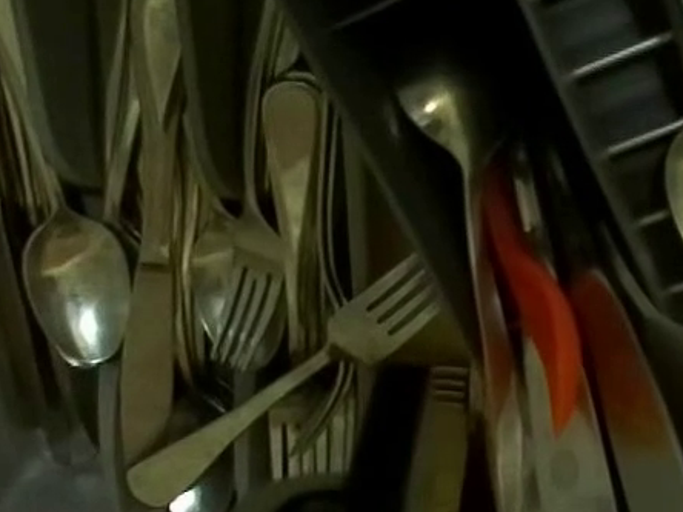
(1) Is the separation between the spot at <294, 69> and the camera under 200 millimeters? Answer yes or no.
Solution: no
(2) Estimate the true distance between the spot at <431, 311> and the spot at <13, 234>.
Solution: approx. 185 millimeters
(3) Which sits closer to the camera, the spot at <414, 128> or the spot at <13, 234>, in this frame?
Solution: the spot at <414, 128>
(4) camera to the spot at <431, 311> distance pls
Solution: approx. 454 millimeters
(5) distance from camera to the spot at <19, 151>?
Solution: approx. 489 millimeters
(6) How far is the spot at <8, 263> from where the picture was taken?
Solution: approx. 516 millimeters
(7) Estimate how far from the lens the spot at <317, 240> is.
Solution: approx. 466 millimeters
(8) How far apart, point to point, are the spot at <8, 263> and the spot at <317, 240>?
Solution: approx. 142 millimeters
